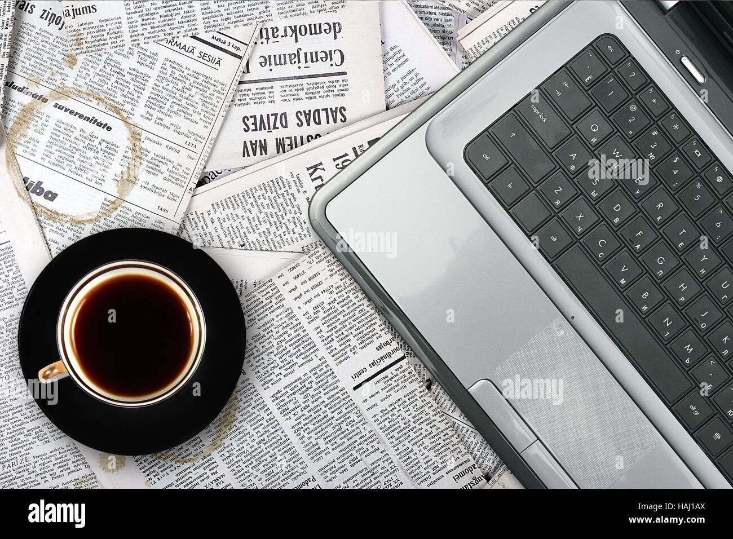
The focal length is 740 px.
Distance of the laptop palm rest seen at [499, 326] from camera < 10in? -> no
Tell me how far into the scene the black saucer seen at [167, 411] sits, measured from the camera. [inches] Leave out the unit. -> 17.3
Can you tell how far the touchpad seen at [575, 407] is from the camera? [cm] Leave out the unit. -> 42.2
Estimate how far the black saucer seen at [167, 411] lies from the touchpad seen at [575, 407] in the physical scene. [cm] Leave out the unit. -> 23.8
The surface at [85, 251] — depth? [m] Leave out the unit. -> 0.440
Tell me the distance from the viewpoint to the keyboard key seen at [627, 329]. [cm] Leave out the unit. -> 40.9
